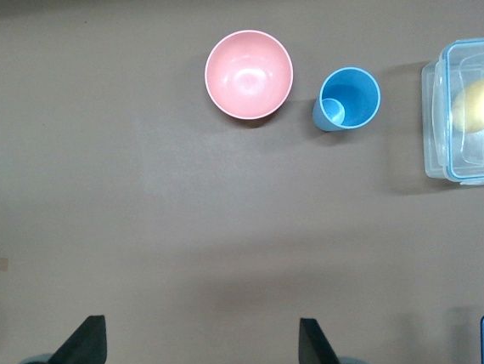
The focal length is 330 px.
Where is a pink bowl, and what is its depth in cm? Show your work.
Pixel: (249, 75)
Edge pixels: (248, 31), (248, 119)
Size in the image = 119 - 31 = 88 px
Real size ≈ 13.4 cm
Distance from the camera = focal length · real size / size in the image = 330 · 13.4 / 88 = 50.2 cm
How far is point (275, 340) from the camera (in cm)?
57.7
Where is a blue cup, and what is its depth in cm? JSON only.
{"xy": [349, 99], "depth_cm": 52.6}
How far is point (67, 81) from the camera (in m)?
0.566
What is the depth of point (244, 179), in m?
0.565
